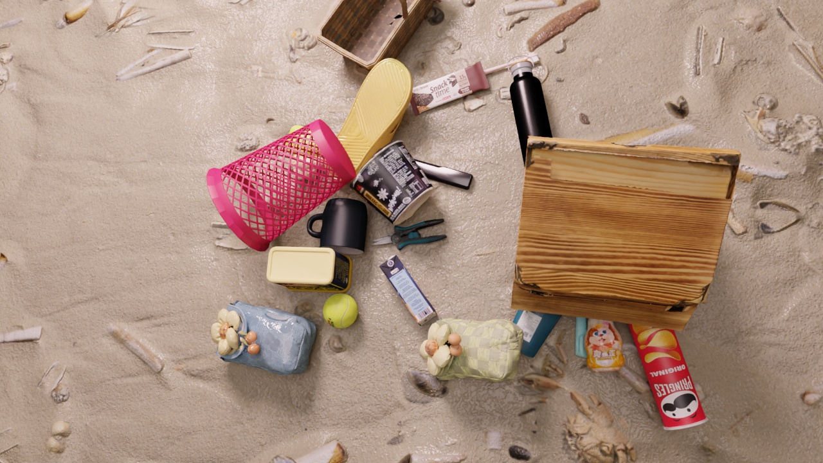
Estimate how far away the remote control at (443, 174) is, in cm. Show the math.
Opposite edges: (415, 161), (472, 178)
Real size across the line of sight ≈ 11.6 cm
Size in pixels = √((472 − 415)² + (178 − 161)²) = 59 px
Focal length ≈ 590 px
Depth = focal length × real size ÷ size in pixels = 590 × 11.6 ÷ 59 = 116.0 cm
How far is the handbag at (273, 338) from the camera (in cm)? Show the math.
Opposite edges: (225, 315), (316, 337)
Real size across the line of sight ≈ 17.4 cm
Size in pixels = √((316 − 225)² + (337 − 315)²) = 94 px
Depth = focal length × real size ÷ size in pixels = 590 × 17.4 ÷ 94 = 109.2 cm
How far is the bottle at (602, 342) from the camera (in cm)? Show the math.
Opposite edges: (604, 320), (604, 371)
Real size across the line of sight ≈ 8.9 cm
Size in pixels = 371 − 320 = 51 px
Depth = focal length × real size ÷ size in pixels = 590 × 8.9 ÷ 51 = 103.0 cm
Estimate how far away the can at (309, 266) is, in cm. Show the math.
Opposite edges: (266, 268), (352, 272)
Real size across the line of sight ≈ 16.2 cm
Size in pixels = √((352 − 266)² + (272 − 268)²) = 86 px
Depth = focal length × real size ÷ size in pixels = 590 × 16.2 ÷ 86 = 111.1 cm
